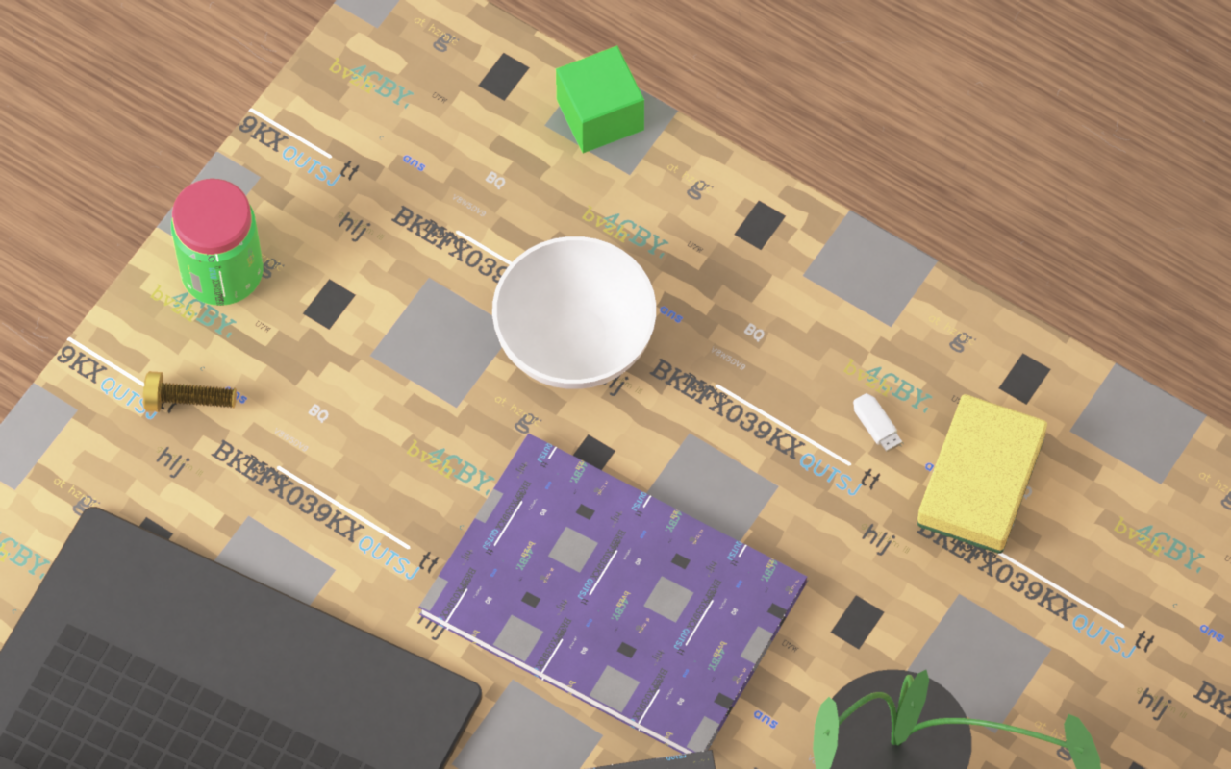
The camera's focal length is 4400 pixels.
the book near [613, 596] depth: 3.23 metres
depth of the block near [600, 99]: 3.36 metres
the sponge near [982, 474] distance from viewpoint: 3.25 metres
the jar near [216, 242] distance from lens: 3.26 metres
viewer distance to the point at [348, 640]: 3.22 metres
the point at [924, 749] depth: 3.09 metres
camera-to-point at [23, 392] distance: 4.21 metres
3D dist the point at [659, 686] to the point at [348, 640]: 0.23 metres
